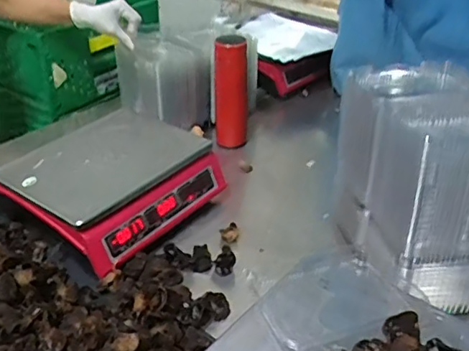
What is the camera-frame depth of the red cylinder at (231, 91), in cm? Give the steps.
Opposite edges: (229, 34), (232, 148)
Real span across the line of sight ≈ 24.6 cm
Span in the image = √((232 - 229)² + (148 - 34)²) = 114 px
Focal length ≈ 550 px
Distance from the camera = focal length · real span / span in the image = 550 · 24.6 / 114 = 118.7 cm
